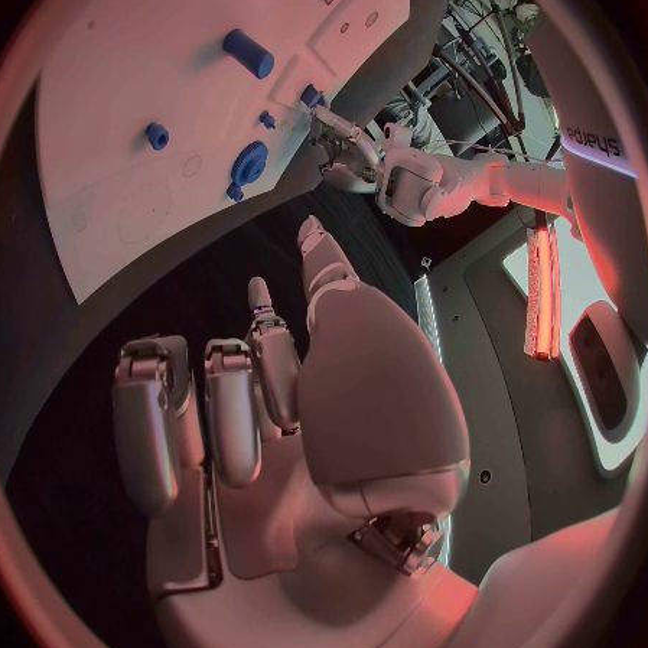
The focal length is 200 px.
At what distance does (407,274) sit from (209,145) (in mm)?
2887

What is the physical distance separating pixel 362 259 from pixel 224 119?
5.492 ft

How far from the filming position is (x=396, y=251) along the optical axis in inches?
104.02

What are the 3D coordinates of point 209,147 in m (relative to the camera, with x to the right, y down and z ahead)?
(-0.116, -0.147, 0.147)

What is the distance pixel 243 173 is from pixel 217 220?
10.2 centimetres

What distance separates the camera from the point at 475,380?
3.848ft

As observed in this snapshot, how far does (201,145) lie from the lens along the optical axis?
13.3cm

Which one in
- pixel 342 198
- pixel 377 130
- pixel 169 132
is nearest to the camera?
pixel 169 132

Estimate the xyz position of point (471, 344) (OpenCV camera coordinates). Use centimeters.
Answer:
(124.4, 13.9, 137.6)

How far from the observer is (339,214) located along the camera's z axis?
1.71 metres

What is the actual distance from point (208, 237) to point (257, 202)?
5.45 inches

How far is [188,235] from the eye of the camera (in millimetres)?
238

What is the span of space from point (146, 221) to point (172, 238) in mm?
77

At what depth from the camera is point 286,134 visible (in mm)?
251

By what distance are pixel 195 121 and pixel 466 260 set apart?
9.204 ft

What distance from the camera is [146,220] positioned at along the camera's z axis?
133mm

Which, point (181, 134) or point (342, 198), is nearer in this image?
point (181, 134)

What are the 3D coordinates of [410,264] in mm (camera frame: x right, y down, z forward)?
(1254, -676, 2604)

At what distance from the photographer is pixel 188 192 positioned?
168 millimetres

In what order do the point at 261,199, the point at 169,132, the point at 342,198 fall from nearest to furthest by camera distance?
the point at 169,132, the point at 261,199, the point at 342,198

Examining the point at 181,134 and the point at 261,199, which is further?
the point at 261,199

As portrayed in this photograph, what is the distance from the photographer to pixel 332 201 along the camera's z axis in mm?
1701
